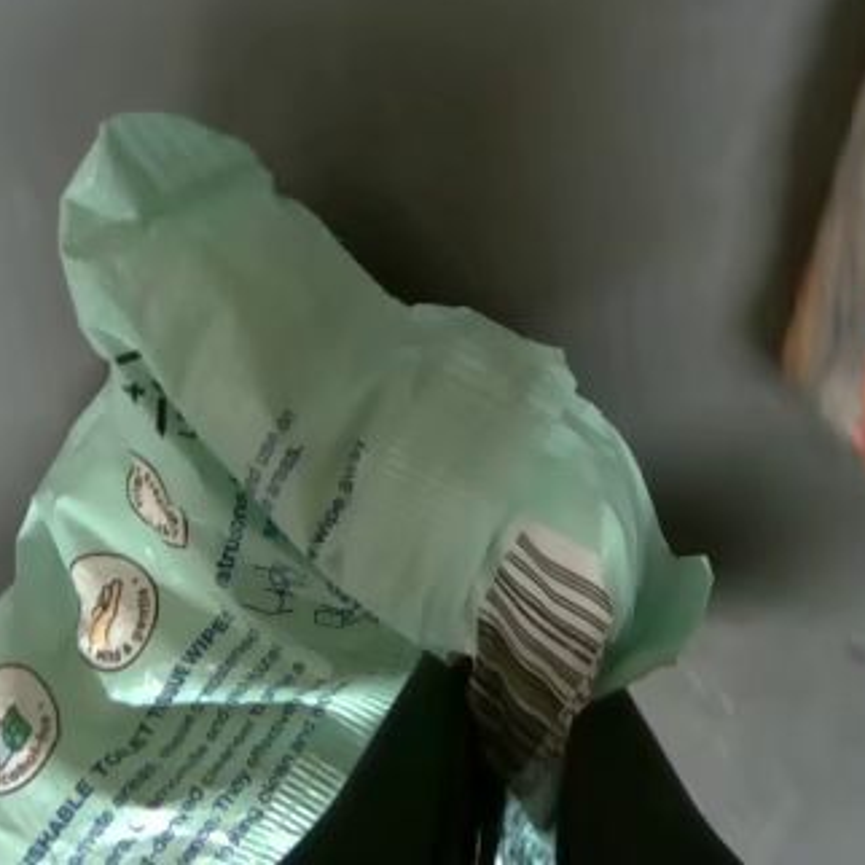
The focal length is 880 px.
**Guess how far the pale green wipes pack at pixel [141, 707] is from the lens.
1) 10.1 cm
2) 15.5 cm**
1

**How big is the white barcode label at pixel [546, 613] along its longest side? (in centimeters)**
2.3 cm

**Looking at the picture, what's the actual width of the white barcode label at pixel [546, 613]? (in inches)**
0.4 in

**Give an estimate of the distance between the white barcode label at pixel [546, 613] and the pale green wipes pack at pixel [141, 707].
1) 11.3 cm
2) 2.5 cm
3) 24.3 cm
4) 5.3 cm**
4

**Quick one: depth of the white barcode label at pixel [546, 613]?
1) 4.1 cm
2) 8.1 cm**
2

